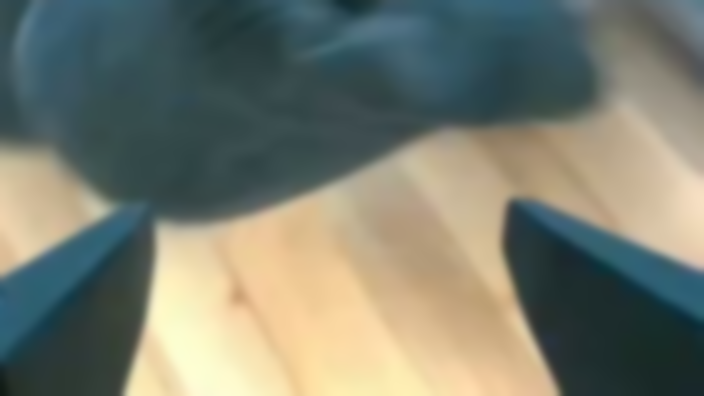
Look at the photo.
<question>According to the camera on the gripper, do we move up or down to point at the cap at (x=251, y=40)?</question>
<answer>To point right at the cap at (x=251, y=40), the image-frame shift for the gripper is up.</answer>
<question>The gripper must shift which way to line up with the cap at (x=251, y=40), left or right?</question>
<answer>In the photo, the cap at (x=251, y=40) is found to the left of the gripper.</answer>
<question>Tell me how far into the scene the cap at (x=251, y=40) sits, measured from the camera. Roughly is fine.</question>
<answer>The cap at (x=251, y=40) appears at a camera distance of 7 inches.</answer>
